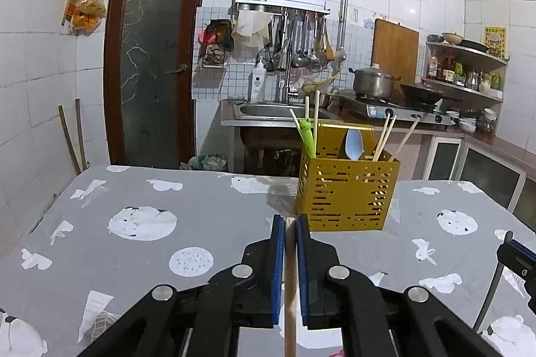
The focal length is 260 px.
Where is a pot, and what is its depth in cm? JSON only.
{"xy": [373, 82], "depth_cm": 135.6}
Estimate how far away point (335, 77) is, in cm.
164.5
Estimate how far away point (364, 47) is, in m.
1.646
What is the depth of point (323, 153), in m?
0.443
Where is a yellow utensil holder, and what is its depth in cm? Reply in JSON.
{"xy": [343, 193], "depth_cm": 39.0}
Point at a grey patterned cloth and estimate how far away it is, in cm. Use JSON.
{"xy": [97, 225], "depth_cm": 32.1}
